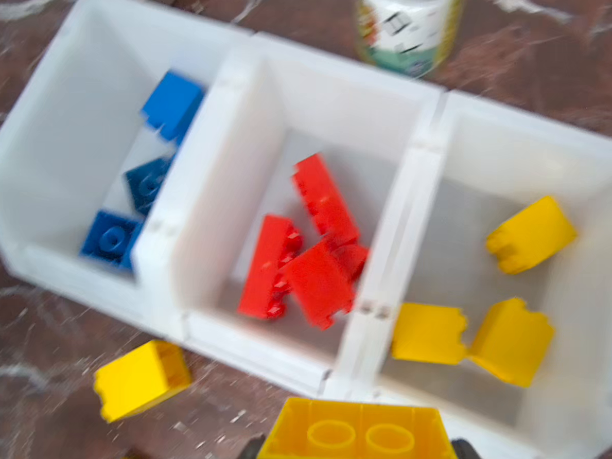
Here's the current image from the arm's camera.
Query: How much deeper does the point at (442, 46) sit in the image than the point at (496, 252)?
A. 2.8 centimeters
B. 1.9 centimeters
C. 4.1 centimeters
D. 1.2 centimeters
Result: C.
Query: Could you figure out which of the point at (70, 336) and the point at (192, 253) is farther away?
A. the point at (70, 336)
B. the point at (192, 253)
Result: A.
Query: What distance separates the point at (355, 200) from the camera?
A. 47.1 centimeters
B. 15.1 centimeters
C. 26.7 centimeters
Result: C.
Query: How far off is the point at (389, 32) from whoever took this picture?
A. 25.2 centimeters
B. 13.8 centimeters
Result: A.
Query: Could you estimate how far the point at (341, 143) is from the camera?
A. 28.1 centimeters
B. 51.7 centimeters
Result: A.
Query: Estimate the real-world distance between the point at (192, 253) and the point at (70, 336).
A. 13.9 centimeters
B. 4.2 centimeters
C. 7.6 centimeters
Result: A.
Query: Straight-line distance, the point at (442, 46) to the point at (355, 200)?
A. 13.2 centimeters
B. 28.5 centimeters
Result: A.
